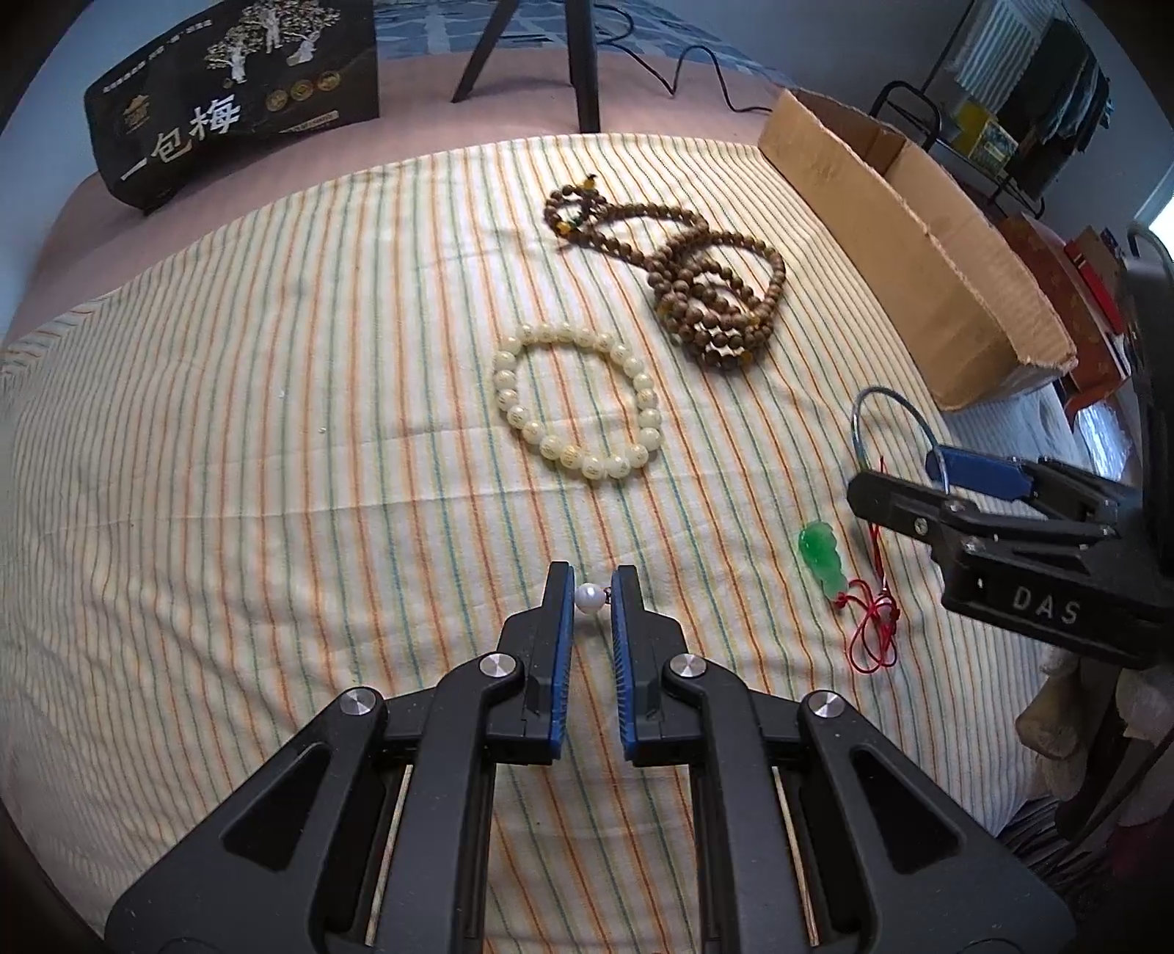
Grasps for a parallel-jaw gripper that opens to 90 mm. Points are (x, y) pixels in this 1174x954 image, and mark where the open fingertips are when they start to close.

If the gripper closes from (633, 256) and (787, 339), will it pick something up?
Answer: Yes

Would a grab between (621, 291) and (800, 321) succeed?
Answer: Yes

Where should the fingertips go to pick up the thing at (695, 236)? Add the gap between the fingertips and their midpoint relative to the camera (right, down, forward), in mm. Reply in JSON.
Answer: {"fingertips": [[641, 249], [786, 319]], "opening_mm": 75, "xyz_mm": [58, -82, 190]}

